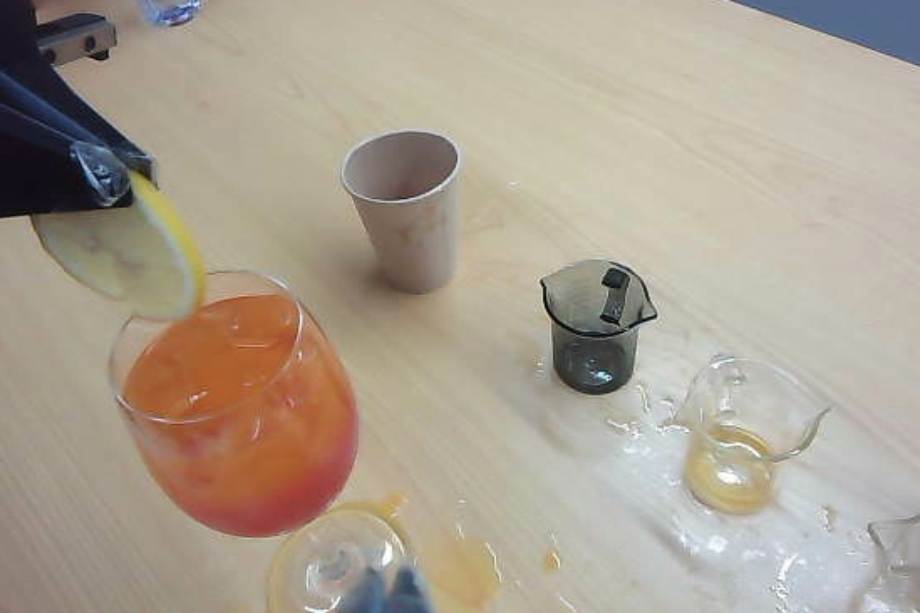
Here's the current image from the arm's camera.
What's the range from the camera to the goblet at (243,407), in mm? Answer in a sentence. The range from the camera to the goblet at (243,407) is 244 mm.
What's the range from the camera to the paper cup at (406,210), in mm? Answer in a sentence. The range from the camera to the paper cup at (406,210) is 462 mm.
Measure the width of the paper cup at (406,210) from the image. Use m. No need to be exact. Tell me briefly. Edge to edge, the paper cup at (406,210) spans 0.06 m.
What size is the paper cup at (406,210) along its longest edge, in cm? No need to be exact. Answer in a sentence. Physically, the paper cup at (406,210) is about 11 cm in length.
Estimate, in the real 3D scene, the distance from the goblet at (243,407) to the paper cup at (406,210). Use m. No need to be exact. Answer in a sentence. The segment joining the goblet at (243,407) and the paper cup at (406,210) has a length of 0.24 m.
